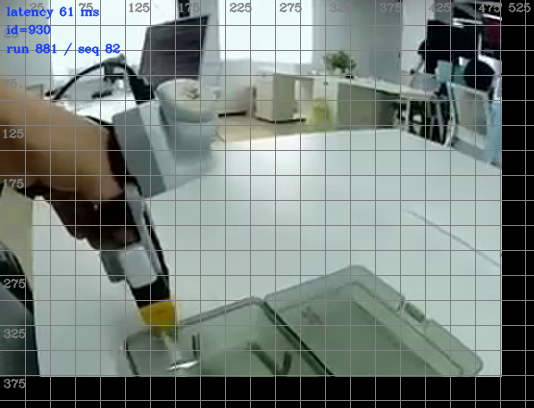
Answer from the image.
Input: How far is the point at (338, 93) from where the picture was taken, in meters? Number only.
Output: 4.00
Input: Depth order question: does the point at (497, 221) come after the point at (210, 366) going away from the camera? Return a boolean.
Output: True
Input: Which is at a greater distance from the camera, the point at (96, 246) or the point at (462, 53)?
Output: point at (462, 53)
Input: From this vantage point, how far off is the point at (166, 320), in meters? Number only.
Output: 0.26
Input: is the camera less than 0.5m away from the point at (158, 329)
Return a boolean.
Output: True
